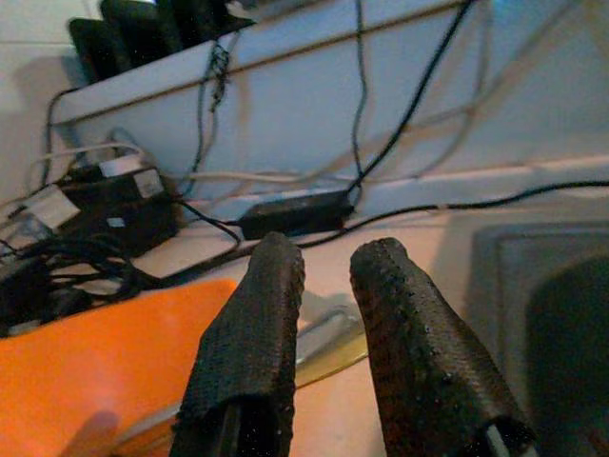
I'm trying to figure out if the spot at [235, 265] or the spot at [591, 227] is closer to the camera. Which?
spot at [591, 227]
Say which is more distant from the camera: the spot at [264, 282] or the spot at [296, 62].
spot at [296, 62]
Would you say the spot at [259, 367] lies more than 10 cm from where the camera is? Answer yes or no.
no
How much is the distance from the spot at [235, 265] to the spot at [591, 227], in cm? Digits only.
32.8
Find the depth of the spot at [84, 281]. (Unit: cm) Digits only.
44.2
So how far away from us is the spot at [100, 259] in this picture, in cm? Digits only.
43.9
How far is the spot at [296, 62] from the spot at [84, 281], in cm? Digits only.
34.7
